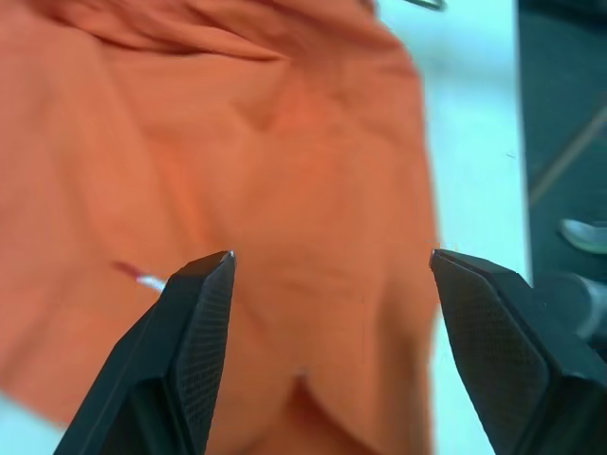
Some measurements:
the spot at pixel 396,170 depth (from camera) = 19.0 centimeters.
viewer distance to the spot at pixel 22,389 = 11.6 centimeters.
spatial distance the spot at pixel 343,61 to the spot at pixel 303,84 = 3.2 centimeters.
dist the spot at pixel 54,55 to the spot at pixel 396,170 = 20.7 centimeters.
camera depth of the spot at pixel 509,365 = 6.7 centimeters.
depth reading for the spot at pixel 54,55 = 21.6 centimeters.
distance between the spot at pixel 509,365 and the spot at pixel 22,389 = 13.7 centimeters.
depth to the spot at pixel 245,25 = 23.9 centimeters.
